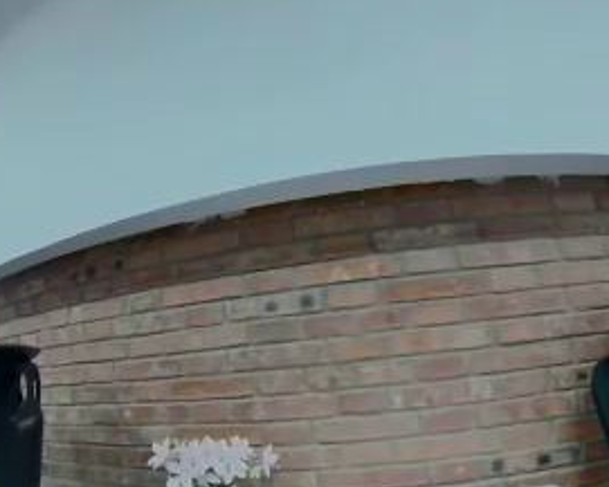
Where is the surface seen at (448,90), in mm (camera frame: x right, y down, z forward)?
(285, -334, 673)

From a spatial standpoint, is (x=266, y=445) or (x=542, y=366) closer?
(x=542, y=366)

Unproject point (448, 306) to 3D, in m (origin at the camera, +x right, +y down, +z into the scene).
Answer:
(0.308, 0.128, 0.677)

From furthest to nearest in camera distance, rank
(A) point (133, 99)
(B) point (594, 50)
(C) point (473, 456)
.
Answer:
1. (A) point (133, 99)
2. (B) point (594, 50)
3. (C) point (473, 456)

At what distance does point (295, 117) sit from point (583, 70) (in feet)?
2.173

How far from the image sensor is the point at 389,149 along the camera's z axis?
2.181ft

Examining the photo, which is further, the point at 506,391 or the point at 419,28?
the point at 419,28

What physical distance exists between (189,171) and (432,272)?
0.580 meters

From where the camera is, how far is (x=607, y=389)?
0.453 metres

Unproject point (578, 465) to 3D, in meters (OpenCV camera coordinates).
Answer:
(0.603, 0.472, 0.486)

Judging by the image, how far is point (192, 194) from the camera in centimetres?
75.8

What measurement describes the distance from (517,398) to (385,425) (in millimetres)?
303

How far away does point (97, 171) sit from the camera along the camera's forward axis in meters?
0.868

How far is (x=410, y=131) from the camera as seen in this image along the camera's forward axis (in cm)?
66.6

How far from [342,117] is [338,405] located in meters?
0.615

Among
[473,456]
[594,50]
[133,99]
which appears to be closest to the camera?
[473,456]

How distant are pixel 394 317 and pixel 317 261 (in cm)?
21.7

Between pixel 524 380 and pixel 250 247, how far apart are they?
27.80 inches

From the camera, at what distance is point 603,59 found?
611 millimetres

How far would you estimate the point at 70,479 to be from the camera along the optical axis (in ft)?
2.727

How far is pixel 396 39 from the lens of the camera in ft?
2.447

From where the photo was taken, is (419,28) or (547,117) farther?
(419,28)

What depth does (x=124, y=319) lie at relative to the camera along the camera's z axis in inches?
35.32
